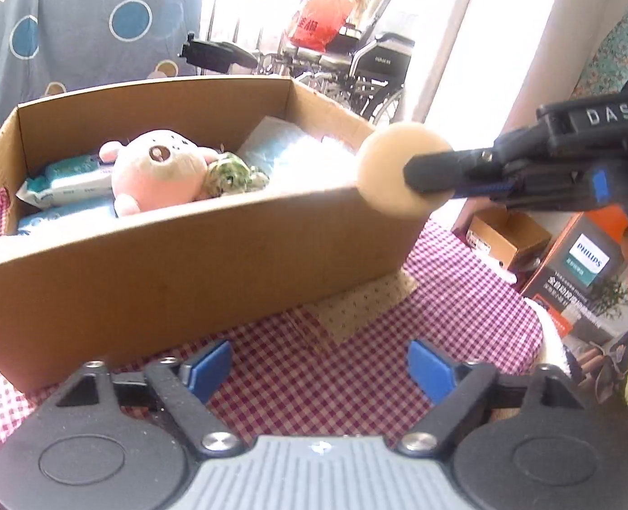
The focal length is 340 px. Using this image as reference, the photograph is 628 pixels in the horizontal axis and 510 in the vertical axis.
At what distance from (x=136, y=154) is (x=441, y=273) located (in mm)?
341

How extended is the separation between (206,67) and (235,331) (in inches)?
49.84

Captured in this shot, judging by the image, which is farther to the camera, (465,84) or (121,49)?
(121,49)

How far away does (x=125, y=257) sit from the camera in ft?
0.50

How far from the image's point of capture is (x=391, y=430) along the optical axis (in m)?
0.22

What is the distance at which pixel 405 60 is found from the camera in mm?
1204

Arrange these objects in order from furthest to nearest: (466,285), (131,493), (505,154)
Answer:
(466,285), (505,154), (131,493)

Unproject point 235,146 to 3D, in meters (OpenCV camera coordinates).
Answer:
(-0.112, -0.154, 0.454)

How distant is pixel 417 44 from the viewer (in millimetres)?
1060

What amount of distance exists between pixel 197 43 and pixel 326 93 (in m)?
0.54

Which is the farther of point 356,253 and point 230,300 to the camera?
point 356,253

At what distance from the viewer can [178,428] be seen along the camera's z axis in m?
0.06

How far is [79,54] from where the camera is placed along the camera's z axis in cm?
107.9

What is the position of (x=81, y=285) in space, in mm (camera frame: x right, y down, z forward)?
(-121, 15, 145)

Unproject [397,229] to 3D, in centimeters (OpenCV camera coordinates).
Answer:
(7.3, -2.3, 28.6)

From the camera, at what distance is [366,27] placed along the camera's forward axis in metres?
1.52

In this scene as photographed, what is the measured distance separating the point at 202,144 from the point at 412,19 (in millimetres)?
1450

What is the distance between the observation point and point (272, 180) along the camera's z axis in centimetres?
38.1

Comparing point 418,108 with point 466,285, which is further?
point 418,108

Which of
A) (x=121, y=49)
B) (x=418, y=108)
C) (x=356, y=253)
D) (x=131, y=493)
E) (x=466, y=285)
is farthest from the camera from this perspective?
(x=121, y=49)

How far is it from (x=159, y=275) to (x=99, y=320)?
48mm

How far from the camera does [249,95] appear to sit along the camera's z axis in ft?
1.37

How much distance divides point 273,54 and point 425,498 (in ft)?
5.50
